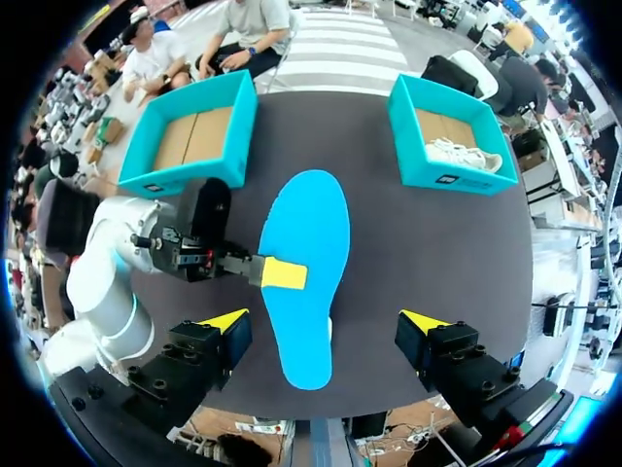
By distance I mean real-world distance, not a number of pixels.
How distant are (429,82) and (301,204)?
56.3 cm

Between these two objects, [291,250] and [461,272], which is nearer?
[291,250]

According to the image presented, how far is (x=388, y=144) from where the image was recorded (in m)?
0.515

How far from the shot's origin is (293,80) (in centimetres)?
140.0

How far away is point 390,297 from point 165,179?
61.8cm

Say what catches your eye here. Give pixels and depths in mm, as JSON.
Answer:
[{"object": "insole", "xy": [309, 224], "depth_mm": 198}]

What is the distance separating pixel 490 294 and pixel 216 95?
41.47 inches

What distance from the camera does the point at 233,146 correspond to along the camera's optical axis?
380 mm

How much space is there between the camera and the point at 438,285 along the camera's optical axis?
1.565 feet

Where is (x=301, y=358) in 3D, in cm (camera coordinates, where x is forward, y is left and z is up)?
(20.2, 2.6, -13.4)

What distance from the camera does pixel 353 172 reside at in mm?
498

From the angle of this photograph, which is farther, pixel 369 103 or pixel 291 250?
pixel 369 103

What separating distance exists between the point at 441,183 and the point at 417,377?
54.7cm

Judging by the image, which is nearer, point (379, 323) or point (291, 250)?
point (291, 250)

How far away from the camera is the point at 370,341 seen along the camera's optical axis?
1.478 feet

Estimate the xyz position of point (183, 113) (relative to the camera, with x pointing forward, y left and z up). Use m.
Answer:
(0.468, 0.478, 0.426)

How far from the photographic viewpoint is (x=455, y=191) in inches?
20.12

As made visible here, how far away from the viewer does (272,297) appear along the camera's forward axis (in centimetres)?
19.0
